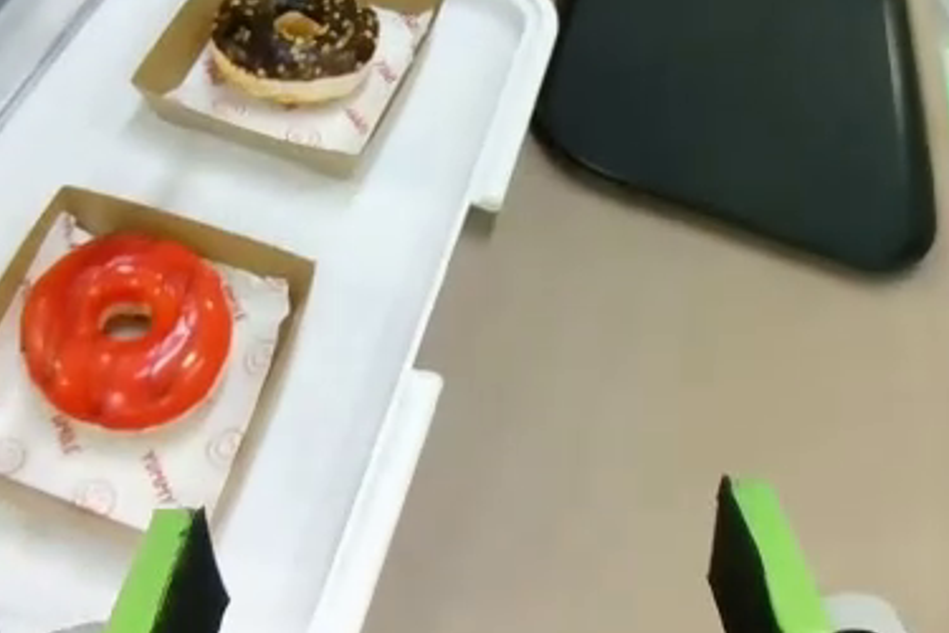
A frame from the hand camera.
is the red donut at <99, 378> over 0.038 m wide Yep
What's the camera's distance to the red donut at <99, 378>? 14.0 in
